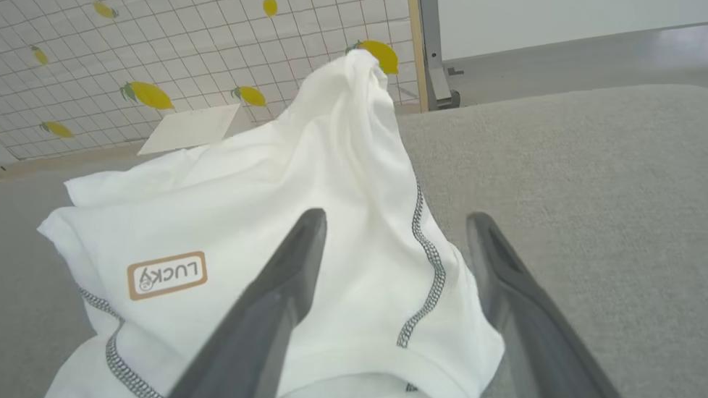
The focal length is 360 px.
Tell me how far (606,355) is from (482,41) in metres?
0.895

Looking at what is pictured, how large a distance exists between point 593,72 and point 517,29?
240mm

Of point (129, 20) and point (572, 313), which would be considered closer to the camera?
point (572, 313)

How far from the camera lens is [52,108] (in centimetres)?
95.5

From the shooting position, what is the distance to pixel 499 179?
0.277 metres

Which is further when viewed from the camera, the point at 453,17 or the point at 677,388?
the point at 453,17

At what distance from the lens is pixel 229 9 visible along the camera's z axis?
73.1 cm

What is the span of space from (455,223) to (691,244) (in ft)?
0.496

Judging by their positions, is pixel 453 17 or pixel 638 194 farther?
pixel 453 17

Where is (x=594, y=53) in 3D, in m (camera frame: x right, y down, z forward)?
(0.664, -0.400, 0.910)

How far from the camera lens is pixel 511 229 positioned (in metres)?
0.243

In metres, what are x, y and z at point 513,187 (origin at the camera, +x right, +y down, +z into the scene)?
(0.125, -0.009, 0.269)

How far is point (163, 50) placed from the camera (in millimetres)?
809

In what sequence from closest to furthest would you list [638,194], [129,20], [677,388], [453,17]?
1. [677,388]
2. [638,194]
3. [129,20]
4. [453,17]

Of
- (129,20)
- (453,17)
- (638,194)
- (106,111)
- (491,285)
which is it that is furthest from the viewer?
(106,111)

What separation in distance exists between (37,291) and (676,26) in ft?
4.281

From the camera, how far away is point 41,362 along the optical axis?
25.9cm

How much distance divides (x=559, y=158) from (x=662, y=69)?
882mm

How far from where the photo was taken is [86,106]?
37.23 inches

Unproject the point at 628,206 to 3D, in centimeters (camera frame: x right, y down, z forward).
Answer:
(19.6, 0.6, 23.6)

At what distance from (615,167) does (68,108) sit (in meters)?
1.182

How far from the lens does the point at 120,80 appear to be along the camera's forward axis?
34.54 inches

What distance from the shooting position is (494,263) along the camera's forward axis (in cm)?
8.6
